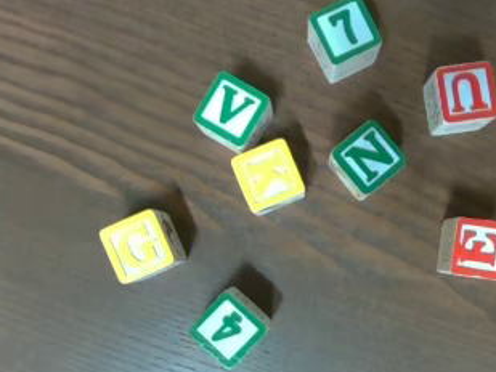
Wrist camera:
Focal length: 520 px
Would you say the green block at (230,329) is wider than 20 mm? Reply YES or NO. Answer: YES.
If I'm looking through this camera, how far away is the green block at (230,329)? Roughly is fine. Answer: 27 cm.
